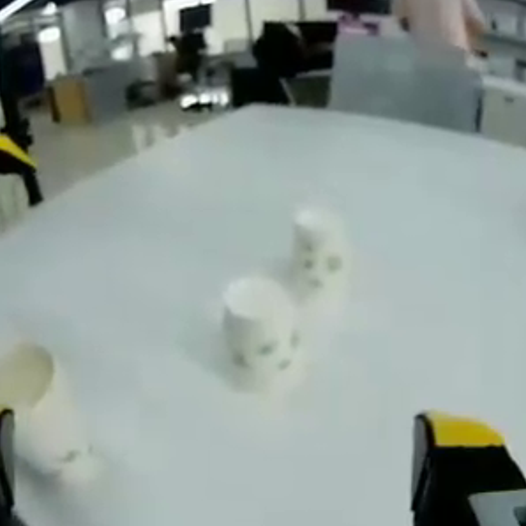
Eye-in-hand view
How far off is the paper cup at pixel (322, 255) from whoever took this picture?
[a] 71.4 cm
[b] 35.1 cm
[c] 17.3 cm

[b] 35.1 cm

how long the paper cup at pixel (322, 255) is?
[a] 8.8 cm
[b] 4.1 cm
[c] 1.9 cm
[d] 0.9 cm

[a] 8.8 cm

